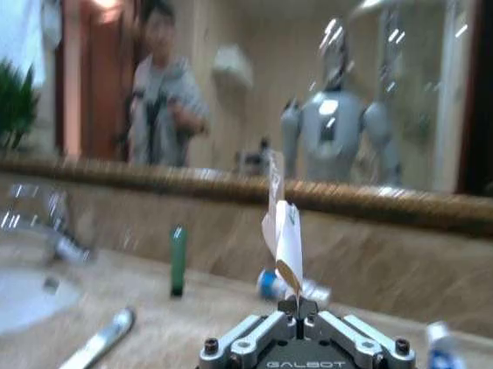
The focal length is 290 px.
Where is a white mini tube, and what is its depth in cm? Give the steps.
Position in the image: (94, 343)
Endpoints: (89, 339), (103, 355)
Size in the image = √((103 − 89)² + (355 − 339)²) = 21 px
Actual size ≈ 2.8 cm
Depth = focal length × actual size ÷ size in the image = 290 × 2.8 ÷ 21 = 38.7 cm
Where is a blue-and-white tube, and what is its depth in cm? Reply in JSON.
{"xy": [269, 284], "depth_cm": 54.7}
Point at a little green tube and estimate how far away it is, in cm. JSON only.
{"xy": [178, 261], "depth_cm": 52.3}
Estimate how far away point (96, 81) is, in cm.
231.1
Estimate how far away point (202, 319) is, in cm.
46.2
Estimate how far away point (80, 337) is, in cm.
38.9
